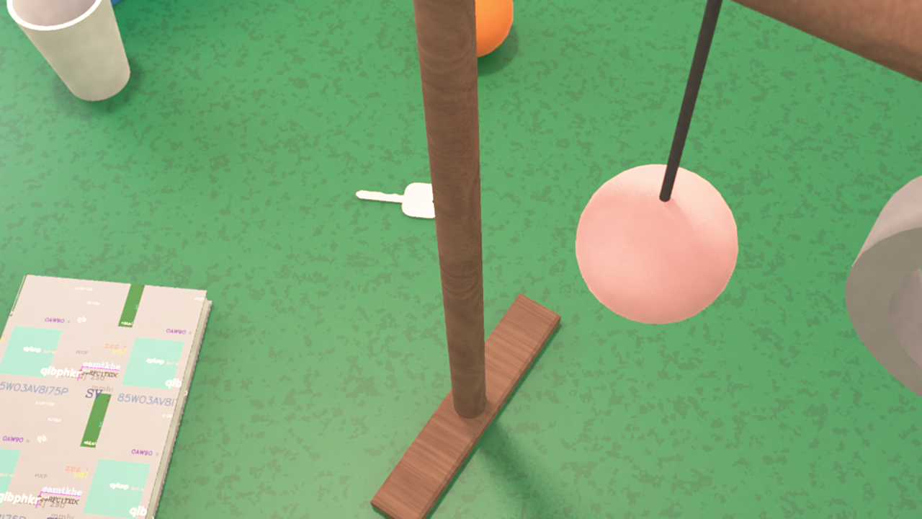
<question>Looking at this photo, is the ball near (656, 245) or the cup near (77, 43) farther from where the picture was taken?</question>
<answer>The cup.</answer>
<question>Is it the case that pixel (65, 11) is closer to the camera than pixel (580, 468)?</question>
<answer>Nope.</answer>
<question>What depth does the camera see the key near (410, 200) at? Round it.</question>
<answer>69 cm.</answer>
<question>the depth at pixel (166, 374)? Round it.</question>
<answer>62 cm.</answer>
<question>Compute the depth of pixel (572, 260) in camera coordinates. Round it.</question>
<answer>66 cm.</answer>
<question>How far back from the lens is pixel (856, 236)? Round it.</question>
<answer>67 cm.</answer>
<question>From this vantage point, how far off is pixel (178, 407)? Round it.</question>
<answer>62 cm.</answer>
